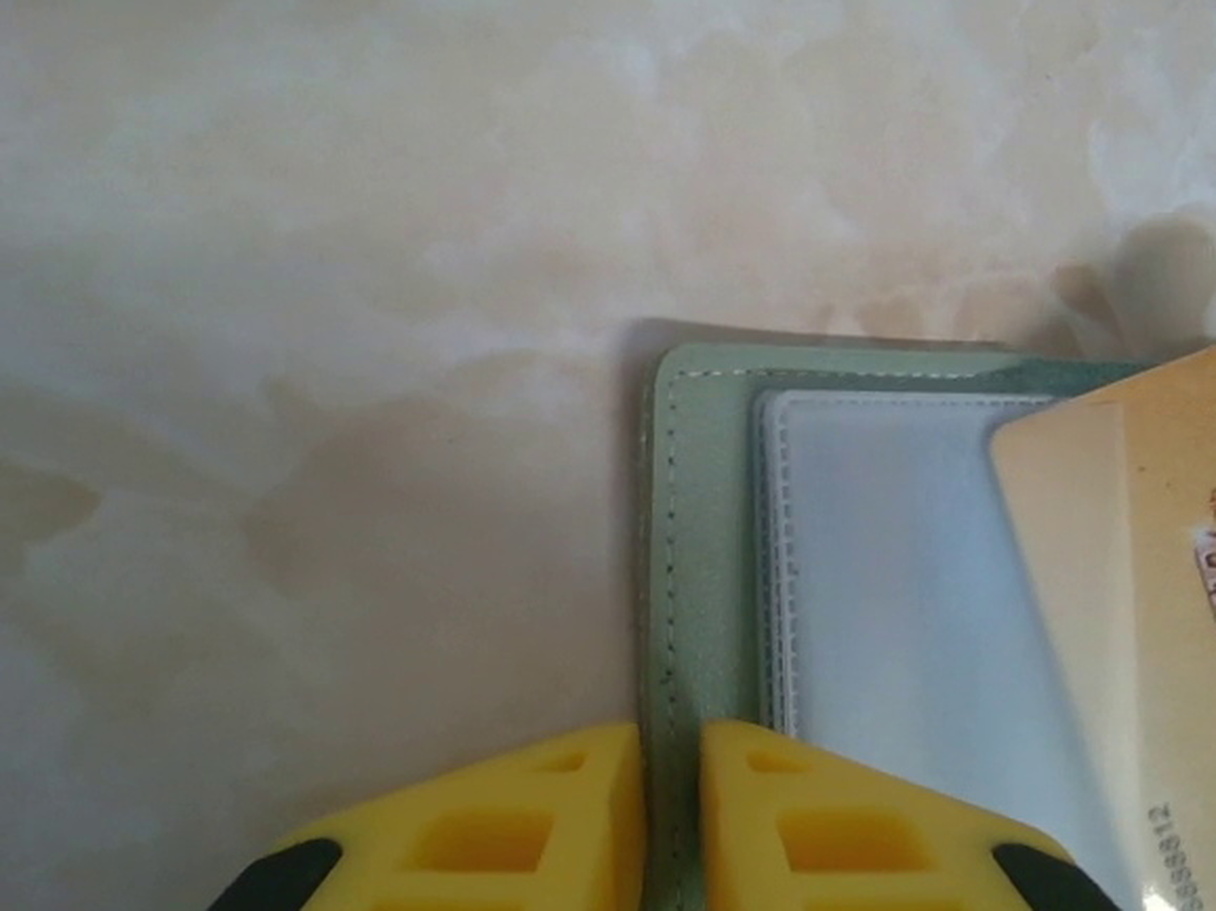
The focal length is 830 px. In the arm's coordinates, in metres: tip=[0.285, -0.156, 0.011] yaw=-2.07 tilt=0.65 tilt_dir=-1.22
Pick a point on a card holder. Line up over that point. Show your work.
Card holder: pixel (705, 554)
Spot straight below the gripper: (666, 757)
Error right in the picture ≈ 0.003 m
Error up in the picture ≈ 0.023 m
Picture right, in the arm's axes = (cos(yaw), sin(yaw)) = (cos(-2.07), sin(-2.07)) = (-0.479, -0.878)
Picture up, in the arm's axes = (-sin(yaw), cos(yaw)) = (0.878, -0.479)
Move = error right × picture right + error up × picture up = 0.003 × (-0.479, -0.878) + 0.023 × (0.878, -0.479) = (0.019, -0.014) m
Target = tip + move = (0.285, -0.156) + (0.019, -0.014) = (0.304, -0.170) m
Length of the move = √(0.019² + (-0.014)²) = 0.024 m
Lined up before moving (within 0.02 m)? 0.024 ≥ 0.02, so no
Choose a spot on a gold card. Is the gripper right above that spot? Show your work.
Gold card: pixel (1177, 638)
Spot straight below the gripper: (666, 757)
Error right in the picture ≈ 0.066 m
Error up in the picture ≈ 0.011 m
Picture right, in the arm's axes = (cos(yaw), sin(yaw)) = (cos(-2.07), sin(-2.07)) = (-0.479, -0.878)
Picture up, in the arm's axes = (-sin(yaw), cos(yaw)) = (0.878, -0.479)
Move = error right × picture right + error up × picture up = 0.066 × (-0.479, -0.878) + 0.011 × (0.878, -0.479) = (-0.022, -0.063) m
Target = tip + move = (0.285, -0.156) + (-0.022, -0.063) = (0.263, -0.219) m
Length of the move = √((-0.022)² + (-0.063)²) = 0.067 m
Lined up (within 0.02 m)? 0.067 ≥ 0.02, so no
